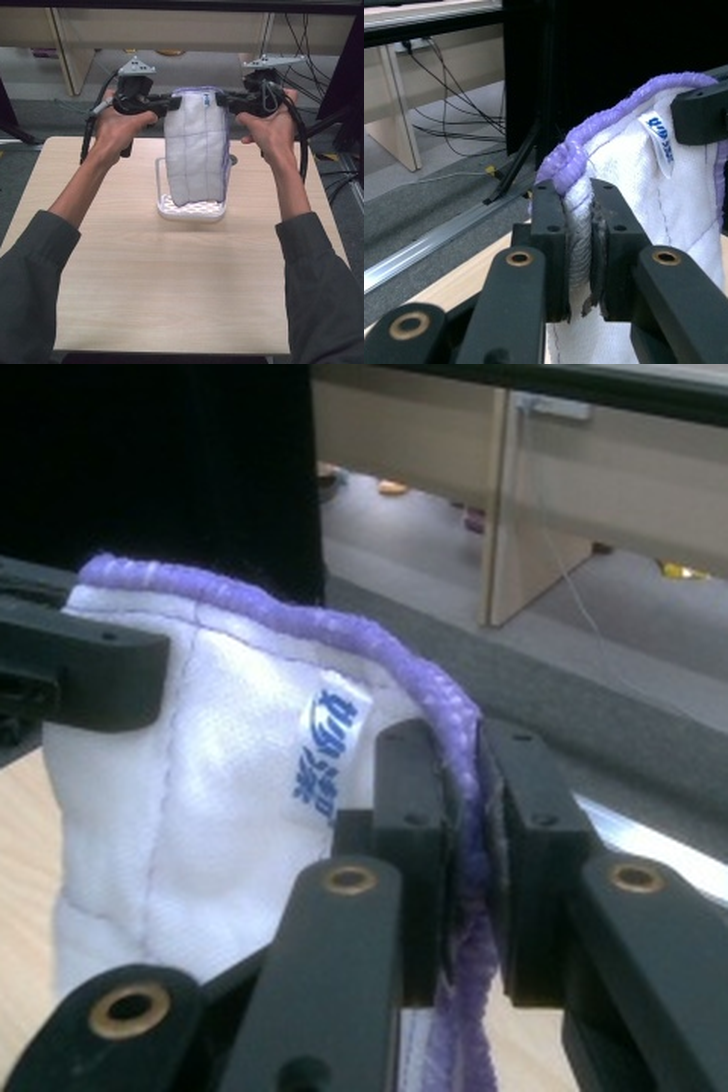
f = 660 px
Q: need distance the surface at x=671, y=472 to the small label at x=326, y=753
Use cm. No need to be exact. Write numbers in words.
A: One hundred forty-three centimetres.
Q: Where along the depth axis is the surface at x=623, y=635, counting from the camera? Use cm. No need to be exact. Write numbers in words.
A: One hundred seventy-four centimetres.
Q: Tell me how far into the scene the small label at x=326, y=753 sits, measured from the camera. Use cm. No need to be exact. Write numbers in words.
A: Twelve centimetres.
